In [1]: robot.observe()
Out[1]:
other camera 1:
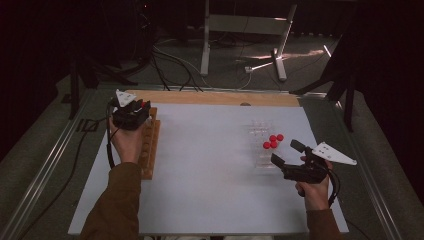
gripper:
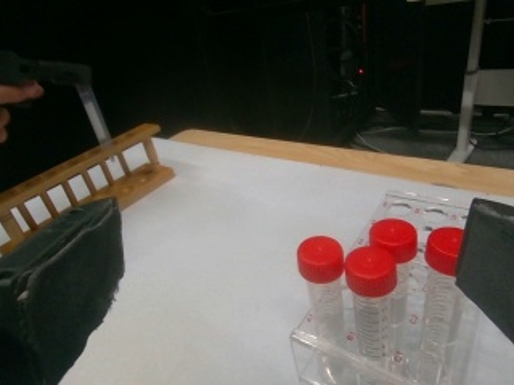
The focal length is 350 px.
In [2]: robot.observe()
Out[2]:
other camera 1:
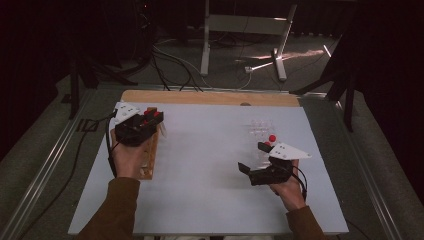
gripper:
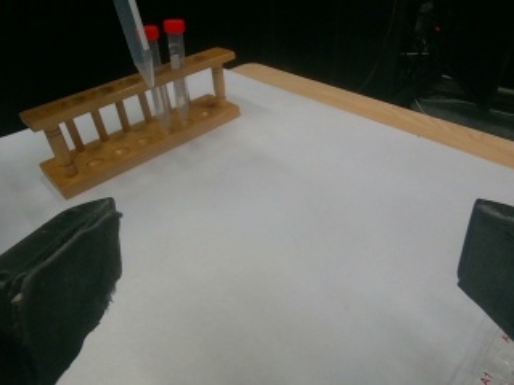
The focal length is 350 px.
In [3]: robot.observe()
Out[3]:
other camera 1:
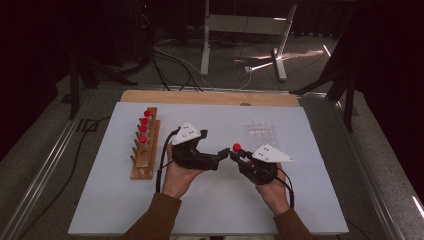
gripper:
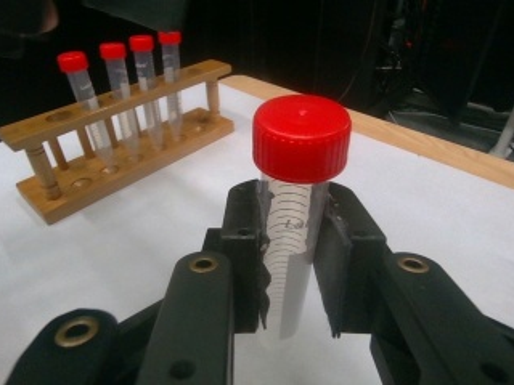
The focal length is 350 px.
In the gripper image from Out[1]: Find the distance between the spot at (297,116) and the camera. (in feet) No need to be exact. 6
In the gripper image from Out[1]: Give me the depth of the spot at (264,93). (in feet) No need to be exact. 6
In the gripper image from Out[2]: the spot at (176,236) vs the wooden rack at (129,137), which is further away wooden rack at (129,137)
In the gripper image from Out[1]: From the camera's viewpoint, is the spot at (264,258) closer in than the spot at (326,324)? No
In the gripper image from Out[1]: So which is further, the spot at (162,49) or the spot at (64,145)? spot at (162,49)
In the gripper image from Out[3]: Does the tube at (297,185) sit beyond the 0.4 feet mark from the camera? No
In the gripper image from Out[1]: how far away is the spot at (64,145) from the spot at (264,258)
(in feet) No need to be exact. 4
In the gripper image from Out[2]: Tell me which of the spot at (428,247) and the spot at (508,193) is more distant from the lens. spot at (508,193)
